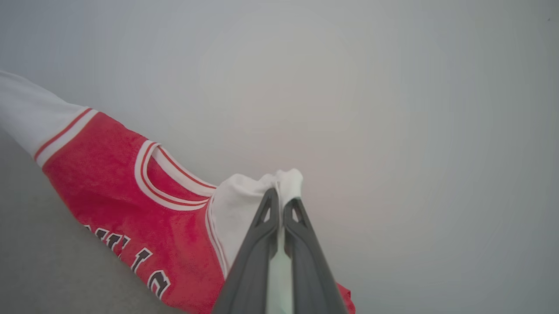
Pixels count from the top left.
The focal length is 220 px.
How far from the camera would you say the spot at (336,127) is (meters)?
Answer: 0.333 m
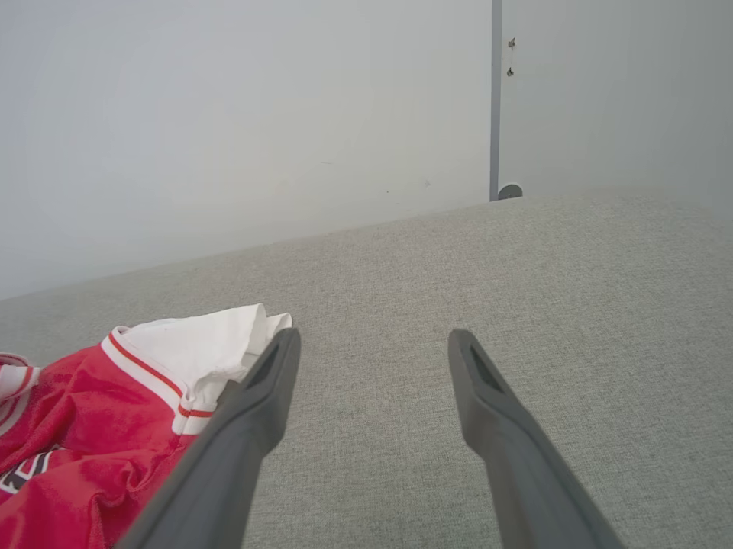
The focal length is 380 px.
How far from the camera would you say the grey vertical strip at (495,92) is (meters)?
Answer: 0.559 m
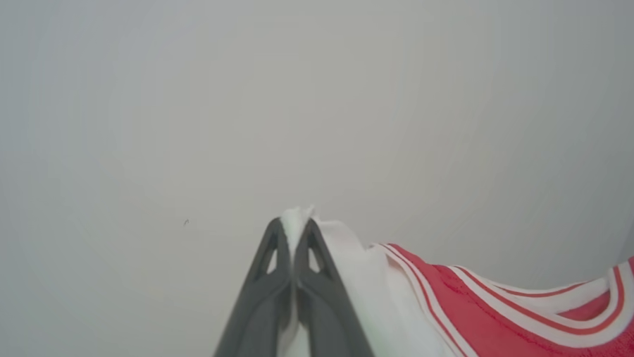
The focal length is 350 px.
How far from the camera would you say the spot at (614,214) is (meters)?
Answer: 0.610 m
